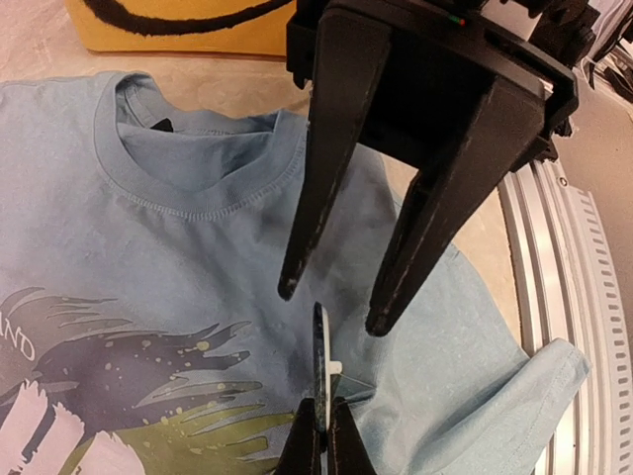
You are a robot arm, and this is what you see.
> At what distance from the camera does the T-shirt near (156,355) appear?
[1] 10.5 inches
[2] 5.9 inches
2
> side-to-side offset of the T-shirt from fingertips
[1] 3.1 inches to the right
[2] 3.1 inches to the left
2
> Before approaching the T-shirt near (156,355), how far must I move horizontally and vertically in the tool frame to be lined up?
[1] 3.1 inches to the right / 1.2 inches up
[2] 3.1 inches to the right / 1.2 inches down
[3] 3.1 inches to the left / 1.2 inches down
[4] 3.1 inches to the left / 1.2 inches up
3
